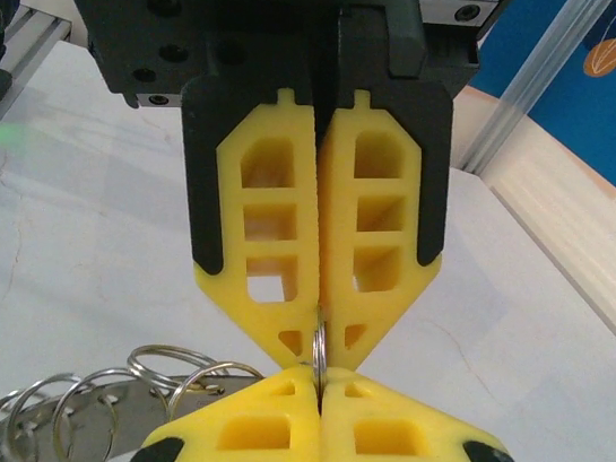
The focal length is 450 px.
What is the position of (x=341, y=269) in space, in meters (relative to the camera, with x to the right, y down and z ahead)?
(0.007, 0.008, 0.095)

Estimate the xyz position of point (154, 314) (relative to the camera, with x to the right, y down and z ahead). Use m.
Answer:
(-0.102, 0.056, 0.297)

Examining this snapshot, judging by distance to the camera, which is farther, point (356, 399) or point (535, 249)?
point (535, 249)

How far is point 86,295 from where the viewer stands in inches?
11.28

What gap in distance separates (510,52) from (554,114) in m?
0.130

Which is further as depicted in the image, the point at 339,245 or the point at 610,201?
the point at 610,201

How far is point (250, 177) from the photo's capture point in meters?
0.098

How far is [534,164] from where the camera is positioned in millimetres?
763

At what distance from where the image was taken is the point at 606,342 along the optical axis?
1.731 ft

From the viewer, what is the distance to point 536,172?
75.4 cm

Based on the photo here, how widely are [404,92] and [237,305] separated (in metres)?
0.056

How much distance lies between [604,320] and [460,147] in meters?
0.405

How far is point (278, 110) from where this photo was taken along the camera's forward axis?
0.290 ft

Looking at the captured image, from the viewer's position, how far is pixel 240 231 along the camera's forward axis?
8.9cm

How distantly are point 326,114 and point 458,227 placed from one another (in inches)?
21.56

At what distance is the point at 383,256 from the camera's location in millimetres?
101

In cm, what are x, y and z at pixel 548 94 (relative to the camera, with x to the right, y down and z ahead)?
(42.1, -23.9, 76.4)

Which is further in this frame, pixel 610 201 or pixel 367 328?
pixel 610 201

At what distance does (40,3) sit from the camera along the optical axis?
58.5 cm

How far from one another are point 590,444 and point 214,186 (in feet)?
1.417

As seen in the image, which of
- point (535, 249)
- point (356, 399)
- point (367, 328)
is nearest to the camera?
point (356, 399)

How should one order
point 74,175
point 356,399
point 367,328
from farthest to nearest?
1. point 74,175
2. point 367,328
3. point 356,399

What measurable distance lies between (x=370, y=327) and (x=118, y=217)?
0.306 metres
